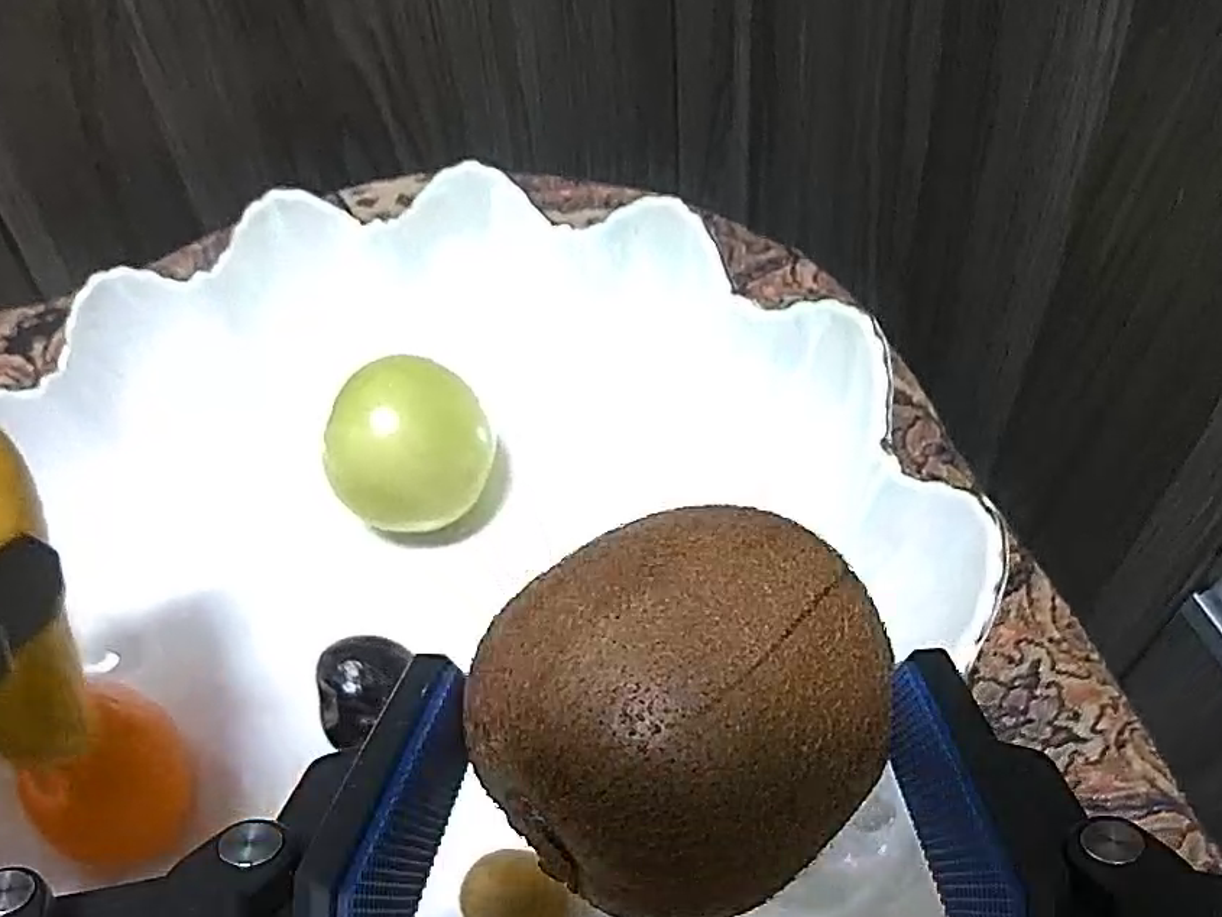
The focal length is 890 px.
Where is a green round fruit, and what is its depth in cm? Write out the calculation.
Location: (409, 446)
Edge pixels: (409, 356), (409, 538)
Apparent size = 538 - 356 = 182 px
Actual size ≈ 4.9 cm
Distance from the camera = focal length × actual size / apparent size = 890 × 4.9 / 182 = 24.0 cm
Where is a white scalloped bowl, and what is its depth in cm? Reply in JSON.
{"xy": [204, 334], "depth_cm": 24.9}
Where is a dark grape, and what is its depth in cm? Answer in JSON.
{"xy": [363, 681], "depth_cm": 19.3}
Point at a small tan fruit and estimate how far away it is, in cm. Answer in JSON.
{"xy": [515, 901], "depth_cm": 16.4}
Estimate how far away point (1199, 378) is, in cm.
26.9
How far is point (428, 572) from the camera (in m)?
0.241
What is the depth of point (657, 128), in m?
0.529
